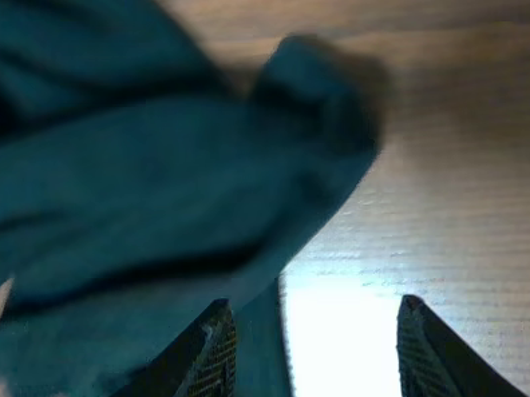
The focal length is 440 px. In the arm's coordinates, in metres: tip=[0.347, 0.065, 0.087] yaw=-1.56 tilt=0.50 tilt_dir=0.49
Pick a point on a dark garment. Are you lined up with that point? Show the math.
Dark garment: pixel (127, 189)
Spot straight below the gripper: (369, 257)
Offset right in the image: about -0.121 m
Offset up in the image: about 0.028 m
Image right, in the arm's axes = (cos(yaw), sin(yaw)) = (cos(-1.56), sin(-1.56)) = (0.011, -1.000)
Image up, in the arm's axes = (-sin(yaw), cos(yaw)) = (1.000, 0.011)
Move = offset right * image right + offset up * image up = -0.121 * (0.011, -1.000) + 0.028 * (1.000, 0.011) = (0.027, 0.121) m
Goal = tip + move = (0.347, 0.065) + (0.027, 0.121) = (0.374, 0.186) m
Length of the move = sqrt(0.027^2 + 0.121^2) = 0.124 m
Lined up (within 0.02 m)? 0.124 >= 0.02, so no
